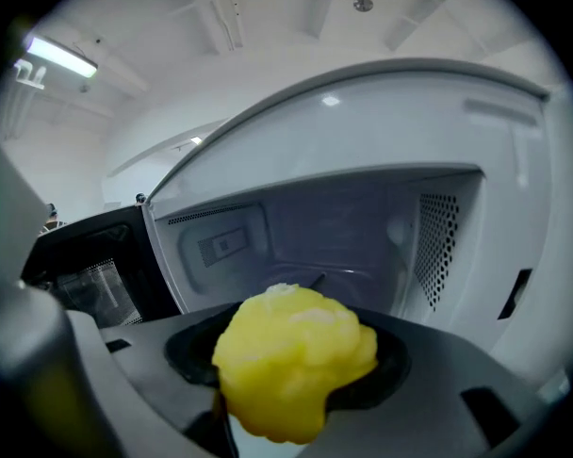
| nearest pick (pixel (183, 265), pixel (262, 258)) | pixel (183, 265) |
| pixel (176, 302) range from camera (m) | 0.178 |
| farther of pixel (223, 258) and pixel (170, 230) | pixel (223, 258) |
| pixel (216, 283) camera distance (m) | 0.253 |
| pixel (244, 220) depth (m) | 0.339 |
